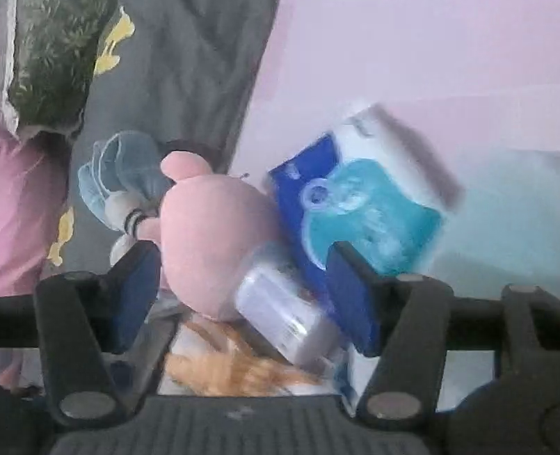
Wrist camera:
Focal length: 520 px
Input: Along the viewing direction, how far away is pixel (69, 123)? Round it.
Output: Its depth is about 58 cm.
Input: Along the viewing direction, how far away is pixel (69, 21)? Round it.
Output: Its depth is about 56 cm.
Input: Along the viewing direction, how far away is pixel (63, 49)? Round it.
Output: Its depth is about 55 cm.
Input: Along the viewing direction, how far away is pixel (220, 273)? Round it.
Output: Its depth is about 34 cm.
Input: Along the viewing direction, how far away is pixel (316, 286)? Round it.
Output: Its depth is about 31 cm.
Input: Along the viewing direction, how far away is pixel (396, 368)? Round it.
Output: Its depth is about 7 cm.
